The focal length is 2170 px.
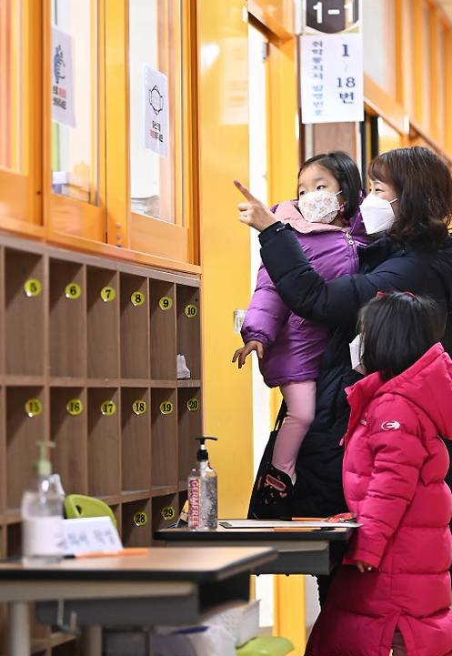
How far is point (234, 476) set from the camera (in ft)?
25.3

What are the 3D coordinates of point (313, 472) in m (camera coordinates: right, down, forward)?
(0.24, 0.40, 6.03)

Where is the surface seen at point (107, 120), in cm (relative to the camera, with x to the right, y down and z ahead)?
(-31, -55, 571)

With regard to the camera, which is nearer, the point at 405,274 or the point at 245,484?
the point at 405,274

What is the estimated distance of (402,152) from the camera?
6.19 metres

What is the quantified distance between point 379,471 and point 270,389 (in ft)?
10.6

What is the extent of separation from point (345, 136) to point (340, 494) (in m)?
4.08

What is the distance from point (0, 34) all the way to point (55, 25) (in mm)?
588

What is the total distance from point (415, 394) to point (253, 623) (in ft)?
2.94

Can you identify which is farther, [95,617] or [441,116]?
[441,116]

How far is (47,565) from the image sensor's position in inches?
156

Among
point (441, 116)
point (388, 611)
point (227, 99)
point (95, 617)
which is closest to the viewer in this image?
point (95, 617)

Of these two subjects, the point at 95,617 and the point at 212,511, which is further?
the point at 212,511

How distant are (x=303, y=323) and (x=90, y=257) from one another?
110cm

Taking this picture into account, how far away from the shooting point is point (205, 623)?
460cm

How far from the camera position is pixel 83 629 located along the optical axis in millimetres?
4147

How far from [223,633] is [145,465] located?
1115 mm

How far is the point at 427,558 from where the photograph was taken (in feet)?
18.6

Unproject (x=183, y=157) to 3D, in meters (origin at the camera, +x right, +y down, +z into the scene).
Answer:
(-0.13, -0.51, 6.56)

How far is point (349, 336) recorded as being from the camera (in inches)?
240

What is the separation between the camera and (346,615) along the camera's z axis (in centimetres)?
576

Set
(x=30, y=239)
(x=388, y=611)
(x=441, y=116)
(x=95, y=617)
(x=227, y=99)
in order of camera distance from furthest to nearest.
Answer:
1. (x=441, y=116)
2. (x=227, y=99)
3. (x=388, y=611)
4. (x=30, y=239)
5. (x=95, y=617)

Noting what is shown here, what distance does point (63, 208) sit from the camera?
5202mm
